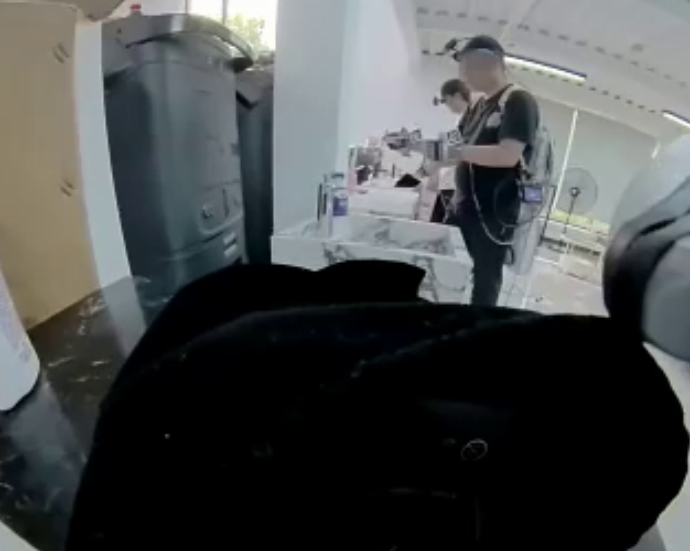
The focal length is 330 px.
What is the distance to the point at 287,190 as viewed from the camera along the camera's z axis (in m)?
1.293

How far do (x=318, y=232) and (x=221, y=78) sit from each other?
1.824 ft

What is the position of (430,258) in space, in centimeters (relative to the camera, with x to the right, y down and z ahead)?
(18.6, -4.0, 73.0)

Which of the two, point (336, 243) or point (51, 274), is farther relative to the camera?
point (336, 243)

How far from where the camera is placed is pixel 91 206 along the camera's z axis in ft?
1.728

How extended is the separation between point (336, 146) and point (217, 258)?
575mm

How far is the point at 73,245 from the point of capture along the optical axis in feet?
0.973

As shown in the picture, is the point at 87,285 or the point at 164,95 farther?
the point at 164,95

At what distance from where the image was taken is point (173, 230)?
2.700ft

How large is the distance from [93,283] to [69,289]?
36 millimetres

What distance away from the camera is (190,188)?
86.5cm

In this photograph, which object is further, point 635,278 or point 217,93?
point 217,93

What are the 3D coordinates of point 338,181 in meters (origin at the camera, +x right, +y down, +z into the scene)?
(-0.019, -0.282, 1.029)

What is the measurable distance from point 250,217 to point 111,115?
0.652 metres

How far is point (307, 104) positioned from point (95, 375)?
1198 mm

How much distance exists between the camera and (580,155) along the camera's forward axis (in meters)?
4.088

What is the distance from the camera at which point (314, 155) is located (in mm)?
1234

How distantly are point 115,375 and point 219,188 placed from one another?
893mm

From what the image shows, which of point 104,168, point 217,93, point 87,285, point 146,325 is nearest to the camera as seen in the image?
point 146,325

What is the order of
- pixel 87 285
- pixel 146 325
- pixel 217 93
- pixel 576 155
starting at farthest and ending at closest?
pixel 576 155 > pixel 217 93 > pixel 87 285 > pixel 146 325

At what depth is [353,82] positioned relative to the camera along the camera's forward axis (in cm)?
126.6

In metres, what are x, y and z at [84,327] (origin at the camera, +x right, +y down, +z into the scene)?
(-0.238, 0.033, 0.258)

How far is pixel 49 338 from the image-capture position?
236mm
